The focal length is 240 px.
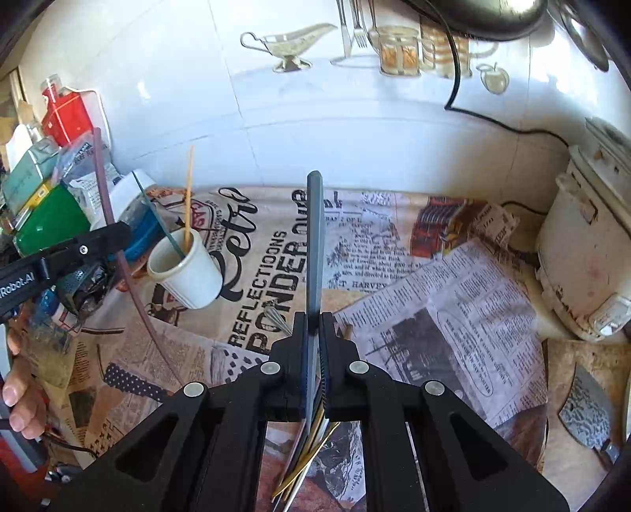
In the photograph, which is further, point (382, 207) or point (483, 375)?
point (382, 207)

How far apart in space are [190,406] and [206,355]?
27.1 centimetres

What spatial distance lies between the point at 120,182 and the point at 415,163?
0.509 m

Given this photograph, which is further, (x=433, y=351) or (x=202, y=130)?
(x=202, y=130)

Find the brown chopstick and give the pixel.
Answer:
(107, 197)

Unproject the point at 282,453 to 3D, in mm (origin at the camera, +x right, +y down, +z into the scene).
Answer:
(-29, 209, 201)

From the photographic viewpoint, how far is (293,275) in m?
0.357

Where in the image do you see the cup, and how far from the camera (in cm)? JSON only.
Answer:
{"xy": [185, 272], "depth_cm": 28.3}

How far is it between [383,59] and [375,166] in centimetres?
17.2

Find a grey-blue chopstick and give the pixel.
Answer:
(316, 244)

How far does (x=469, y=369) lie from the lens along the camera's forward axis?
0.221 meters

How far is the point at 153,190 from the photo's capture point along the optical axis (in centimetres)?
40.0

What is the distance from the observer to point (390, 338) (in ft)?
0.885

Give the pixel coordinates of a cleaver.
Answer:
(584,414)

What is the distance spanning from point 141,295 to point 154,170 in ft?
0.937

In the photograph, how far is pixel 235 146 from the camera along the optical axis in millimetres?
379

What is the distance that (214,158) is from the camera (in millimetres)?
406

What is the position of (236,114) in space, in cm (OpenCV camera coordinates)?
(-11.7, -23.5, 33.0)

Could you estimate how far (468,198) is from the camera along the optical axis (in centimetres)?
33.9

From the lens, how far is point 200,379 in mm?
269

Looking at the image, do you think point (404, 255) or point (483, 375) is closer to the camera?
point (483, 375)
